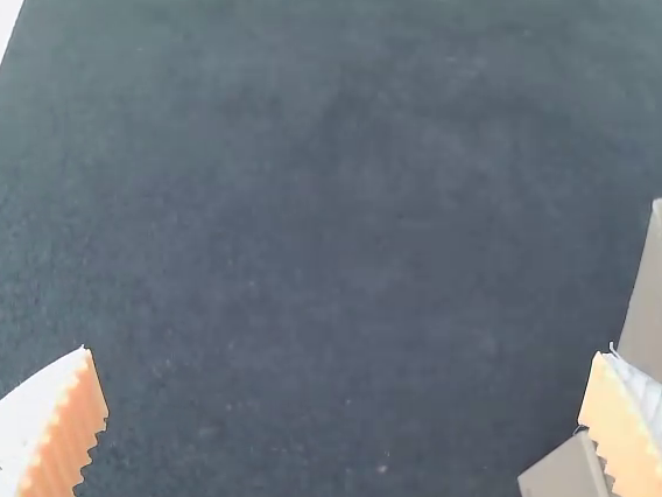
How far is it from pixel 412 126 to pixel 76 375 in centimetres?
45.8

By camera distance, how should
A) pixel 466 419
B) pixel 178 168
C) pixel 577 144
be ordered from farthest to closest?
pixel 577 144 → pixel 178 168 → pixel 466 419

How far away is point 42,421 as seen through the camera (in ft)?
0.330

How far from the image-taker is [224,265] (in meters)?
0.431

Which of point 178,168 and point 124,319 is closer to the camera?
point 124,319

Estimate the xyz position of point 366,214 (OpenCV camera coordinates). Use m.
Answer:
(0.026, -0.025, 0.475)

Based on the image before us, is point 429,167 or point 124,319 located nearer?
point 124,319

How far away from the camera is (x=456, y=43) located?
2.058 feet

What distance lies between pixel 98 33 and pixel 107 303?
12.21 inches

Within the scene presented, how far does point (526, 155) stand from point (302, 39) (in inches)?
9.38

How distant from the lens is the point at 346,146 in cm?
51.3

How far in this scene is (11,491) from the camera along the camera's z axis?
0.270ft

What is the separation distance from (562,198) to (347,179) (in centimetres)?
18.5

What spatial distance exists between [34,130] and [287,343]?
285 millimetres

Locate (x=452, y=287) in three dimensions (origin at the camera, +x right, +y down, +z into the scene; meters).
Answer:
(0.085, 0.027, 0.447)

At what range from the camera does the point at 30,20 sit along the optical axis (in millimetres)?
571

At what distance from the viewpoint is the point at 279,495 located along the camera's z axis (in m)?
0.345

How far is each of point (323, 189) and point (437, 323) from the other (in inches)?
5.26

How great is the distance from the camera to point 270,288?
16.76 inches

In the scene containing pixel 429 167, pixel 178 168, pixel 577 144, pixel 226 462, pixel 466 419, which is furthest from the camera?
pixel 577 144

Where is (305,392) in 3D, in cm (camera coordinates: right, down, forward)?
(-1.6, 8.8, 38.6)

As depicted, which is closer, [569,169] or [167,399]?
[167,399]

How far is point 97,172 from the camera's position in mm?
462
